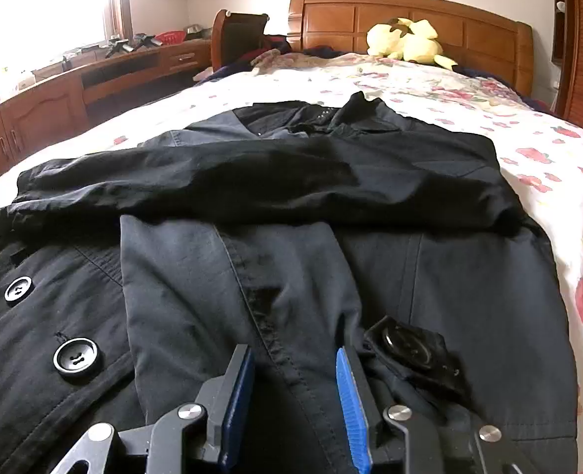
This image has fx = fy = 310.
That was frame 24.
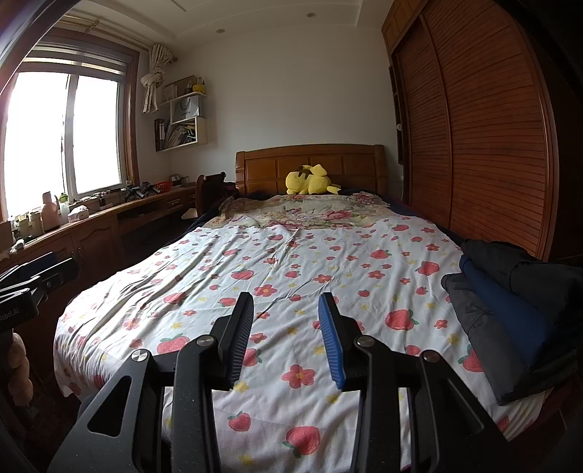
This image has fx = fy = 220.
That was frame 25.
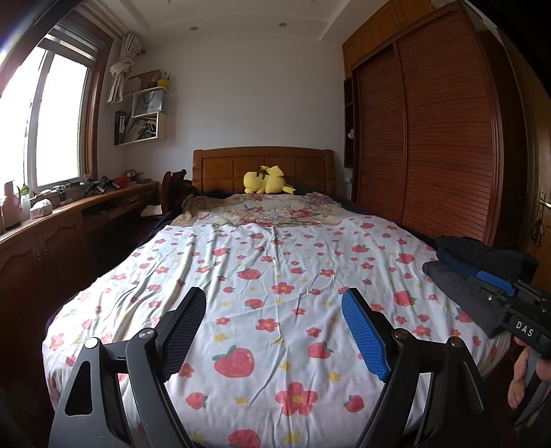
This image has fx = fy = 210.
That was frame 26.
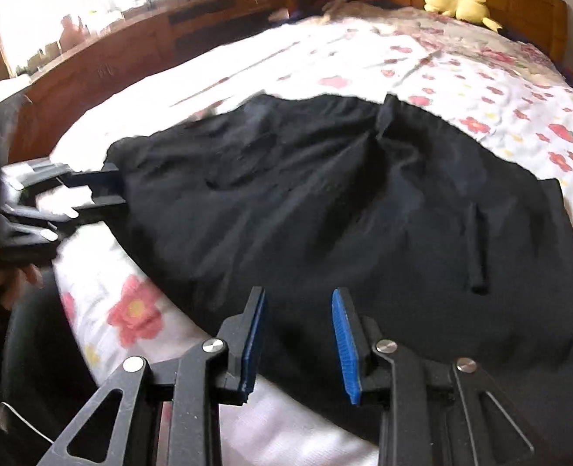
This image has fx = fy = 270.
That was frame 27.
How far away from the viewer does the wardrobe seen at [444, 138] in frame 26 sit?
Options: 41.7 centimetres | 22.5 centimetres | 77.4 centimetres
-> 77.4 centimetres
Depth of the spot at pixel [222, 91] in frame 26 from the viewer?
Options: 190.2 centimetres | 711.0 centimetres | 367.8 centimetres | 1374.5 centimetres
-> 190.2 centimetres
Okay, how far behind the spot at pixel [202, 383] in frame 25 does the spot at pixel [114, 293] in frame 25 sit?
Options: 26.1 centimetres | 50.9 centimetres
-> 50.9 centimetres
